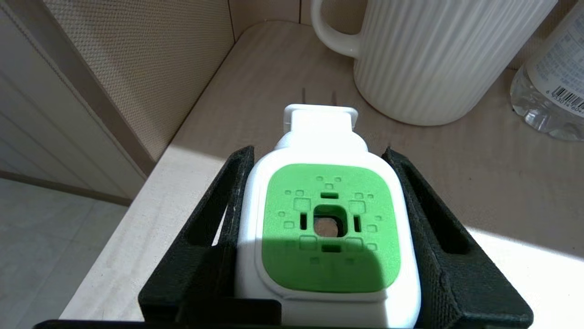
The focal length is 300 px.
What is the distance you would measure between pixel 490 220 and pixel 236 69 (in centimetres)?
19.8

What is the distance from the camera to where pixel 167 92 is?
174mm

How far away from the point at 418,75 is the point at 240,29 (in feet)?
0.509

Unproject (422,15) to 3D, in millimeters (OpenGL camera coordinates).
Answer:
(64, 75, -144)

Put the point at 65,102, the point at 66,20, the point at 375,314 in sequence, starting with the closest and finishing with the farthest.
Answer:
the point at 375,314, the point at 66,20, the point at 65,102

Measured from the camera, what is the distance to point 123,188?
856mm

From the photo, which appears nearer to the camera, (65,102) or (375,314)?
(375,314)

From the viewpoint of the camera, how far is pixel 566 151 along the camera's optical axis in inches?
7.55

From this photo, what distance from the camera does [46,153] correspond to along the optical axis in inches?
30.12

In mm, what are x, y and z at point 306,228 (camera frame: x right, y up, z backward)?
(4, -17, -87)

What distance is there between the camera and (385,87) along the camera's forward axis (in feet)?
0.607

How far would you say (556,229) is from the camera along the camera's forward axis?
164 mm

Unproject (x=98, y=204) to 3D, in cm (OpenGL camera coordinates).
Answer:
(-63.1, -11.6, -96.5)

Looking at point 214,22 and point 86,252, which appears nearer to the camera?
point 214,22

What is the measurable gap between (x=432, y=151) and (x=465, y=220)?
4.7 cm

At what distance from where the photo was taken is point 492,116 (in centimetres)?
20.7

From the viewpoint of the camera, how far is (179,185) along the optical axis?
17.4 centimetres

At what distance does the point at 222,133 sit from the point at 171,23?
0.069 m

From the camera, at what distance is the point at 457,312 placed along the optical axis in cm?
6.8

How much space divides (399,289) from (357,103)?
0.156 meters

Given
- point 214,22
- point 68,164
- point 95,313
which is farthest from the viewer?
point 68,164

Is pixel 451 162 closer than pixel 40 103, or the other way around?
pixel 451 162

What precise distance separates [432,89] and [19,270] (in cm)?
115.7
